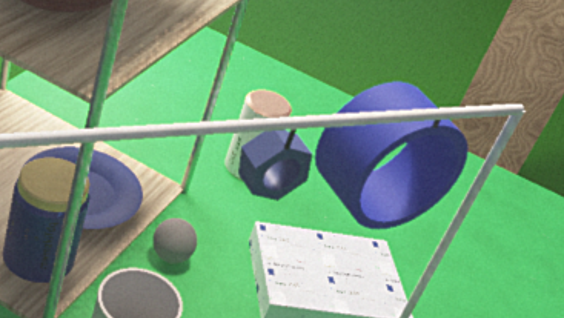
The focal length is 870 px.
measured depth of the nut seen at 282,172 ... 54.4 cm.
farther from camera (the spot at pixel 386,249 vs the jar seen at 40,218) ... The spot at pixel 386,249.
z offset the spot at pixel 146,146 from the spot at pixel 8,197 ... 18.2 cm.
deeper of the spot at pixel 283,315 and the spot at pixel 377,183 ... The spot at pixel 283,315.
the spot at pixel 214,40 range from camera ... 155.4 cm.
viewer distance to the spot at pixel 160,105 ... 134.0 cm.
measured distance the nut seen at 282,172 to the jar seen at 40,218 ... 44.9 cm.
